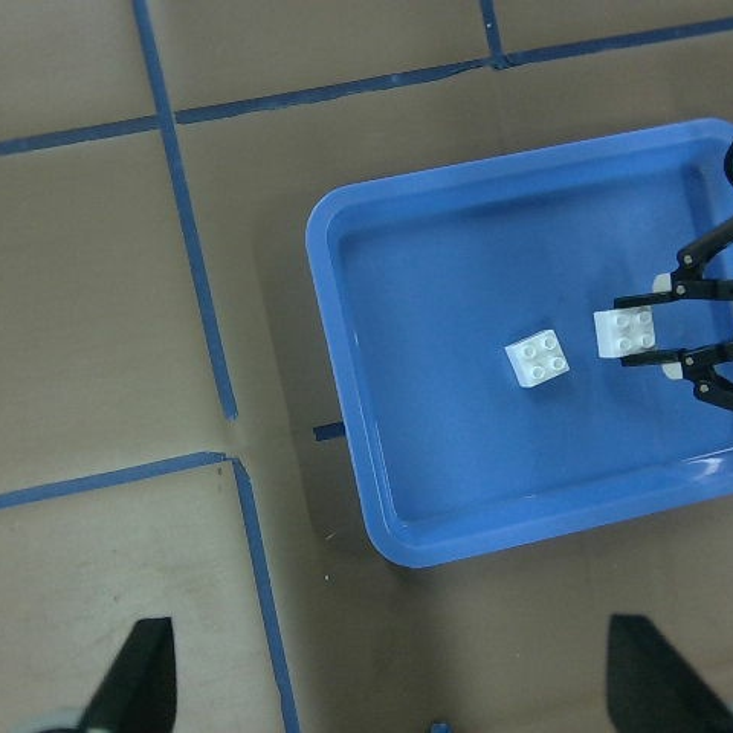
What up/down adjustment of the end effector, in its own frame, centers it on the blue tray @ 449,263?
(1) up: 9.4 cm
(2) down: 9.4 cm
(1) up: 9.4 cm
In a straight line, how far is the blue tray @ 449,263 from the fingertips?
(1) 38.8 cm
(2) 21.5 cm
(1) 38.8 cm
